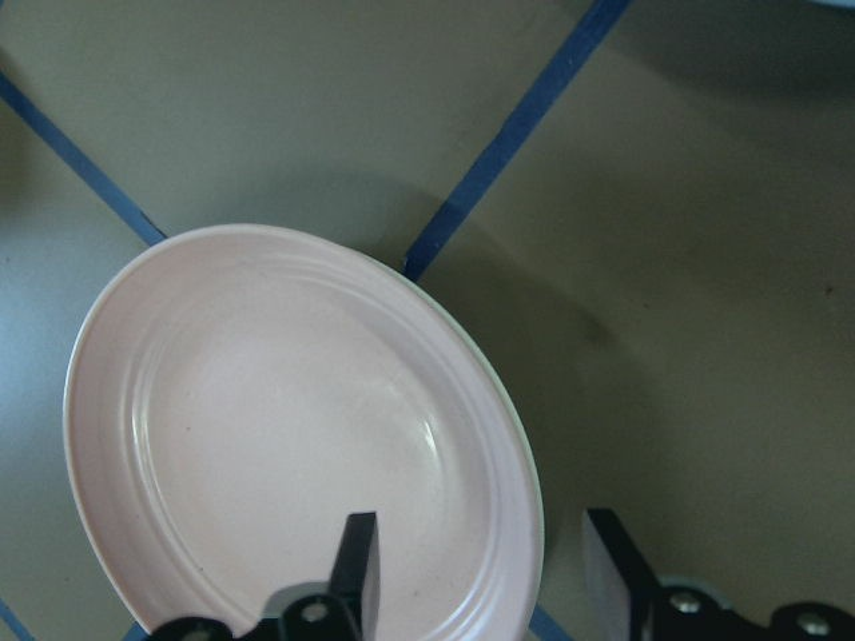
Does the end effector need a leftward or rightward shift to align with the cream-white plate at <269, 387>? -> Hmm, left.
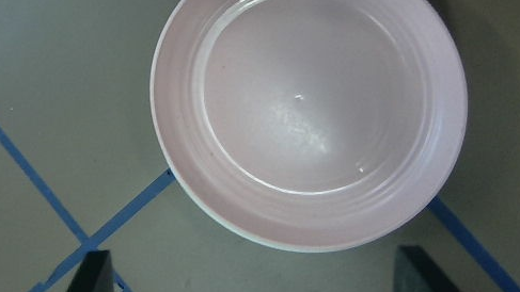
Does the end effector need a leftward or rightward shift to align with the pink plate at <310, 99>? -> Hmm, right.
